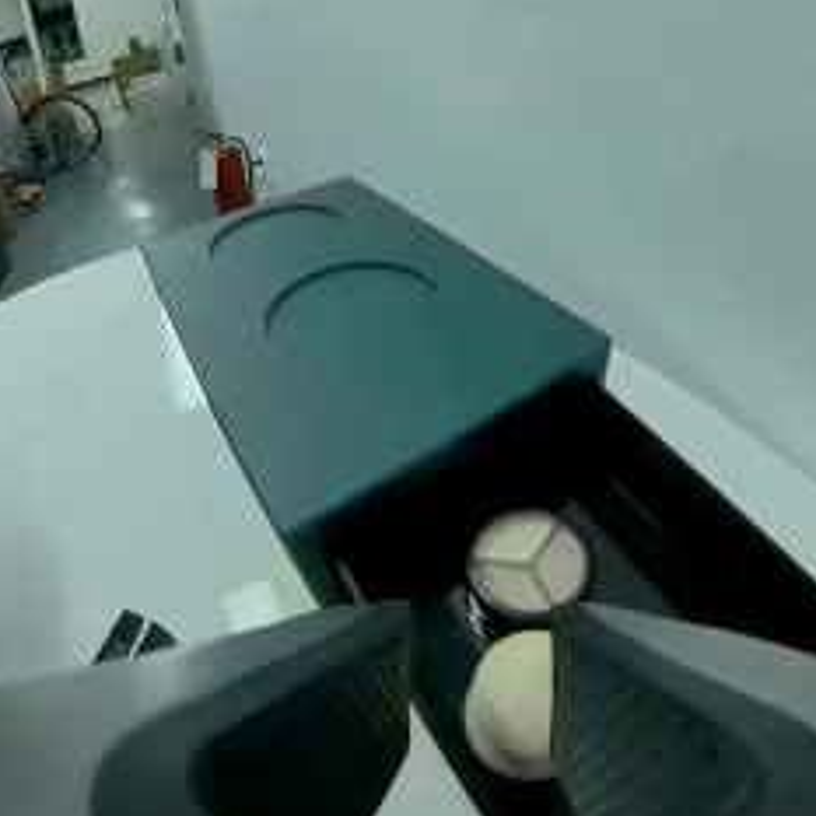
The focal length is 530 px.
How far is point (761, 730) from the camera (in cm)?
5.7
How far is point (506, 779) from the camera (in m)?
0.15
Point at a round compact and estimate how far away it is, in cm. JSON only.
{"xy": [530, 572], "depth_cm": 18.9}
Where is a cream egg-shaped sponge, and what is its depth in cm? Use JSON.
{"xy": [513, 705], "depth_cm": 13.1}
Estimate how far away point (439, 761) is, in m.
0.16
